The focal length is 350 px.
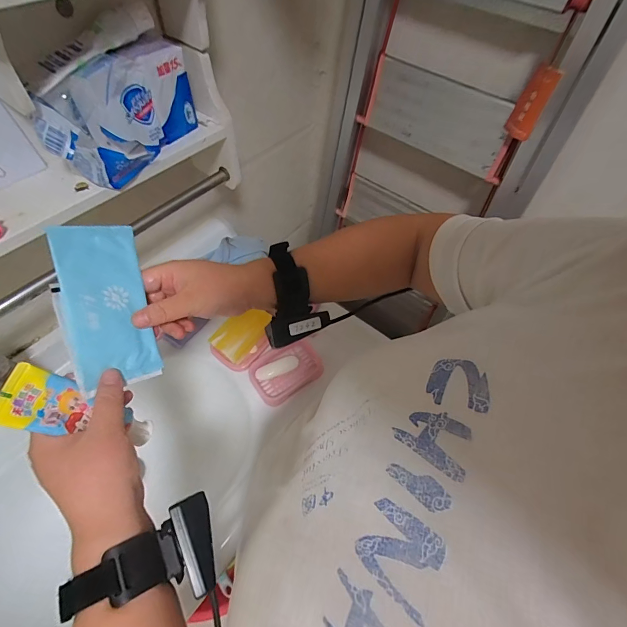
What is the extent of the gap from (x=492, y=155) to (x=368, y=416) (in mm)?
547

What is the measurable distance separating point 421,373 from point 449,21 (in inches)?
22.54

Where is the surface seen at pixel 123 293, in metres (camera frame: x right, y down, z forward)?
(-0.172, -0.018, 0.316)

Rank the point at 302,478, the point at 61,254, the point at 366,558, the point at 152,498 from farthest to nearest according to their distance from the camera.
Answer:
the point at 152,498 > the point at 61,254 > the point at 302,478 > the point at 366,558

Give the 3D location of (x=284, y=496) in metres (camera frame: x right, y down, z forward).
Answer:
(-0.019, 0.123, 0.234)

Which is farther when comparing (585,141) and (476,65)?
(476,65)

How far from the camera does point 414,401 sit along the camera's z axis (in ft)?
0.741

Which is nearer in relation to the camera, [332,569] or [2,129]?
[332,569]

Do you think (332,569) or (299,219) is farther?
(299,219)

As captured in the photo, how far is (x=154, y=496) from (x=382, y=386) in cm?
57.5

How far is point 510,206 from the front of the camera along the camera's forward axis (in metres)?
0.613

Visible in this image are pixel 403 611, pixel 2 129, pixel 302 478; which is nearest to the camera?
pixel 403 611

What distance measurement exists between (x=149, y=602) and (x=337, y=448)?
0.166 m

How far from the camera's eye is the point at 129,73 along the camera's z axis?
0.396 metres

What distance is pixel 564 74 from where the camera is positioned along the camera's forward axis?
44.6 cm

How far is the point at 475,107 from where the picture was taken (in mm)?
564

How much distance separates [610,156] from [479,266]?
414mm

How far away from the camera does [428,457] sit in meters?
0.190

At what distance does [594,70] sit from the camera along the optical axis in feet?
1.440

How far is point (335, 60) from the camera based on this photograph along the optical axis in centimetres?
71.5

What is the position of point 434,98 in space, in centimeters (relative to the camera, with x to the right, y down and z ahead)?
(20.5, -36.5, 59.0)

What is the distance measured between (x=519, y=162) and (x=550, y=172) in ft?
0.170

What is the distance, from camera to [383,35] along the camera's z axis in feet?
1.896
